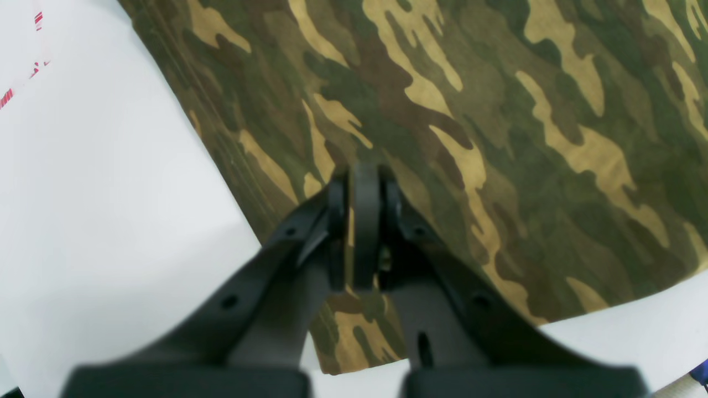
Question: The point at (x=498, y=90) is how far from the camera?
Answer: I'd estimate 17 cm.

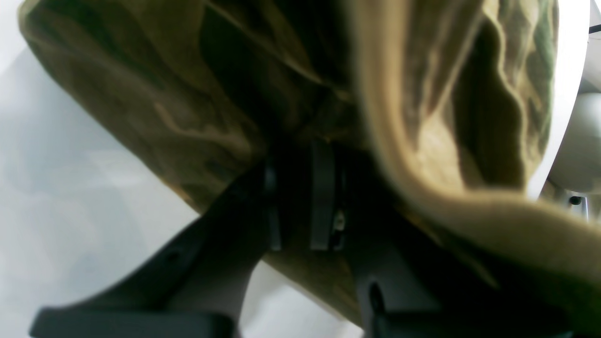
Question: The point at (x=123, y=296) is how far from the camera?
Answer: I'd estimate 5 cm.

